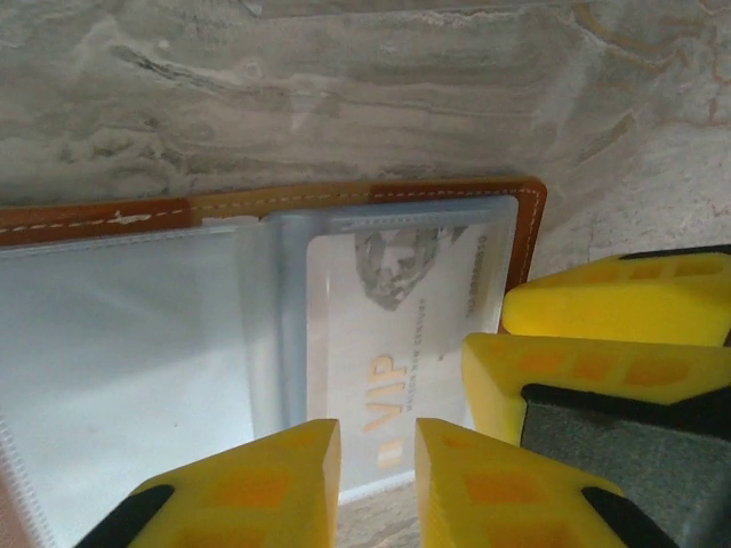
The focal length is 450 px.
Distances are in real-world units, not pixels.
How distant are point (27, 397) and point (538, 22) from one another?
5.96 inches

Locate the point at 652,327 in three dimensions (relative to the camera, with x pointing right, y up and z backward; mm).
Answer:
(75, -14, -118)

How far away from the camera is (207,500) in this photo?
0.197 feet

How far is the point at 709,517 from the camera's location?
0.071 m

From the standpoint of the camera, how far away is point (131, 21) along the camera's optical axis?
0.082m

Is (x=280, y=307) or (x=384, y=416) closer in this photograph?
(x=280, y=307)

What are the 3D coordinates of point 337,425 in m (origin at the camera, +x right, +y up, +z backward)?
(-0.006, -0.029, -0.086)

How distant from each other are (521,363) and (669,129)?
0.115 meters

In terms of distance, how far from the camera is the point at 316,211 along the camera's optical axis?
0.354 ft

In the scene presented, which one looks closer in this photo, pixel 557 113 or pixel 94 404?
pixel 94 404

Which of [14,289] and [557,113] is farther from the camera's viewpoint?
[557,113]

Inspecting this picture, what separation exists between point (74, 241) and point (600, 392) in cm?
10.6

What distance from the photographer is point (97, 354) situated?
0.098 meters

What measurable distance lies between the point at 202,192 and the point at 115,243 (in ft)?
0.068

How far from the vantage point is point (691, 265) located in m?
0.118

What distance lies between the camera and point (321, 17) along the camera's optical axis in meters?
0.095

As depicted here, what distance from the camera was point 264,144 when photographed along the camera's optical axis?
3.97 inches

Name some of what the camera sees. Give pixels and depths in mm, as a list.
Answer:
- open card holder (457, 196): 127 mm
- whitish VIP card (394, 320): 125 mm
